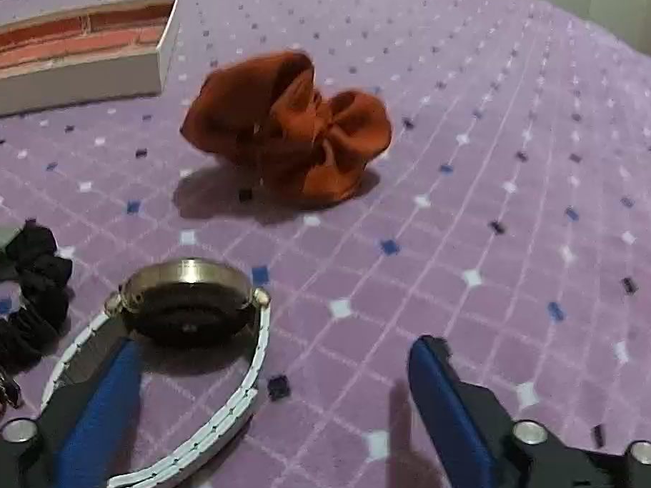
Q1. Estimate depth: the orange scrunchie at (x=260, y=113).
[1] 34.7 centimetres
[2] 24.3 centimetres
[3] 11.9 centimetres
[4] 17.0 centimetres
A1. [4]

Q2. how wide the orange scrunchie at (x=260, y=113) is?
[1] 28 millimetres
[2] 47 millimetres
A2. [2]

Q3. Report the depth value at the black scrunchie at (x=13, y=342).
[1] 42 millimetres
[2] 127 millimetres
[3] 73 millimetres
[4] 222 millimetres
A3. [2]

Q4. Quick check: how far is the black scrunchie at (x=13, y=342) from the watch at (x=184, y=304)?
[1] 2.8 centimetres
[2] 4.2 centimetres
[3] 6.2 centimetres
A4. [3]

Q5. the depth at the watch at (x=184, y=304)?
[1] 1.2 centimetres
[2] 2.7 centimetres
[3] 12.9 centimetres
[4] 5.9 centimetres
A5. [3]

